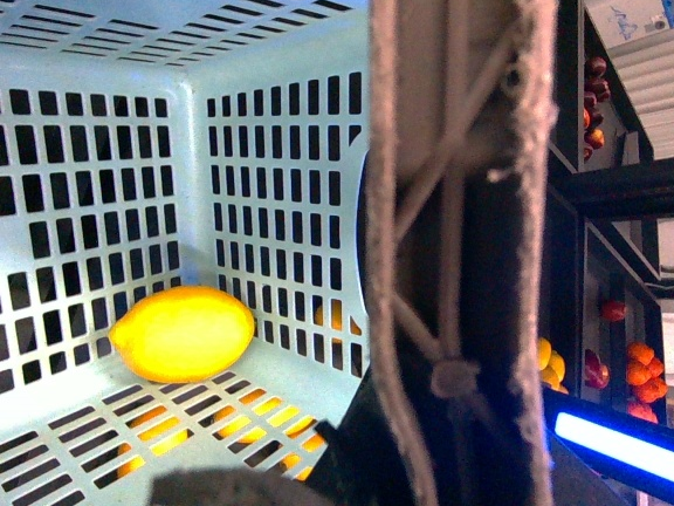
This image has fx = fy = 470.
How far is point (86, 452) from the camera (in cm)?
25.6
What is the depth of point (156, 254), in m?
0.323
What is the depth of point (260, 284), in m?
0.326
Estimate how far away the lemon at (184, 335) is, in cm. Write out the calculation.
Actual span ≈ 6.3 cm
Endpoints: (163, 292), (206, 378)
Span in the image = √((206 − 163)² + (378 − 292)²) = 96 px
Distance = focal length × actual span / span in the image = 470 × 6.3 / 96 = 30.8 cm
